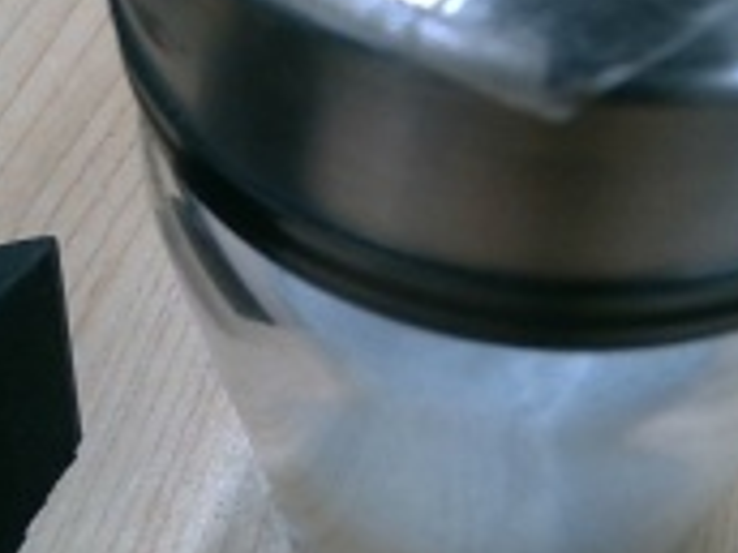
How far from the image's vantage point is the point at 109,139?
7.56 inches

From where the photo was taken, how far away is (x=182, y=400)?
163 millimetres

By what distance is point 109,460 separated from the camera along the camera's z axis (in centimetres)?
15.7

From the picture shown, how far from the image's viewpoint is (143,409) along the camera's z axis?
6.38 inches

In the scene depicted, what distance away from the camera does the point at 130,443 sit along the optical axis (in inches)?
6.25

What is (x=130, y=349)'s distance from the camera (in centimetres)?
16.8

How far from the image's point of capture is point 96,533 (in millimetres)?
151

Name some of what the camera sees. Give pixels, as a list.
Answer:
- steel-lidded jar [529, 169]
